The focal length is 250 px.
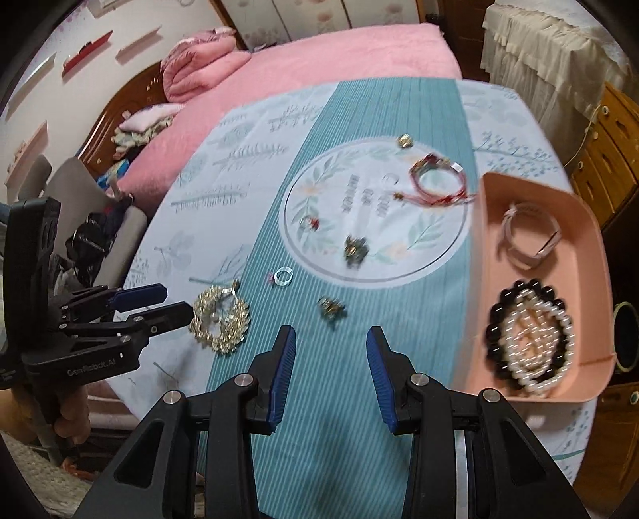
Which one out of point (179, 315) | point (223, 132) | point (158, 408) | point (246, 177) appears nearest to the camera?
point (158, 408)

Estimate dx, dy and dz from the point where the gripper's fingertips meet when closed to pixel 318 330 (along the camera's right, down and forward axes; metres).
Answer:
(-0.011, 0.009, 0.070)

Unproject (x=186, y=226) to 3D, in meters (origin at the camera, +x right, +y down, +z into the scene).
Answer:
(-0.216, -0.072, 0.316)

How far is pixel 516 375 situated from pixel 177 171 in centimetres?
104.1

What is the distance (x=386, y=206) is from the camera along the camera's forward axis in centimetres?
23.0

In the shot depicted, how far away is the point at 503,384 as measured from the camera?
0.136m

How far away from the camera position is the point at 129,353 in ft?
0.320

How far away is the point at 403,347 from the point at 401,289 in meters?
0.048

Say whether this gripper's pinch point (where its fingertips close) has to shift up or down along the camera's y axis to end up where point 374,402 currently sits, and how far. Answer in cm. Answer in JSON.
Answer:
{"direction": "down", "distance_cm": 5.9}

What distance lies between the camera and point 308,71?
776 millimetres

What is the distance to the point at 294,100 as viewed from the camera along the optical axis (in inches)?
15.57

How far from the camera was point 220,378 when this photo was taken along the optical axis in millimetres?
204

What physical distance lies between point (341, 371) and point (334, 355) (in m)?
0.015

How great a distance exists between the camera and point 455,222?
0.666 feet

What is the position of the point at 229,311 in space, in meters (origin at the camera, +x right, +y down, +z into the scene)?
(-0.100, 0.036, 0.228)

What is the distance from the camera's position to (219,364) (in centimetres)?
21.1

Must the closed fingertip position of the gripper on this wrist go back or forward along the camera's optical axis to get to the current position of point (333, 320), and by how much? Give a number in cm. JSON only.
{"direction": "forward", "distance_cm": 7.0}

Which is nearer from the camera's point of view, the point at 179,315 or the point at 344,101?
the point at 179,315

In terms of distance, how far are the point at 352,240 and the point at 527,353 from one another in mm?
177

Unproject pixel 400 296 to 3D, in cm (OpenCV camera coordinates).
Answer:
(5.7, 1.7, 19.2)

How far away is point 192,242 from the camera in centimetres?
29.5

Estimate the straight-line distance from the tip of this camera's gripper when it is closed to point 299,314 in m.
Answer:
0.085

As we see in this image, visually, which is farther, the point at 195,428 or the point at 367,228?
the point at 367,228

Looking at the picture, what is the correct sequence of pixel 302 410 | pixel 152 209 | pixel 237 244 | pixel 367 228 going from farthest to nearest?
pixel 152 209 > pixel 237 244 > pixel 367 228 > pixel 302 410

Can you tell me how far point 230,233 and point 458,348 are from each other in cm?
26.8

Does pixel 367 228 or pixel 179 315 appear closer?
pixel 179 315

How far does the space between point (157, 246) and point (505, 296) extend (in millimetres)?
456
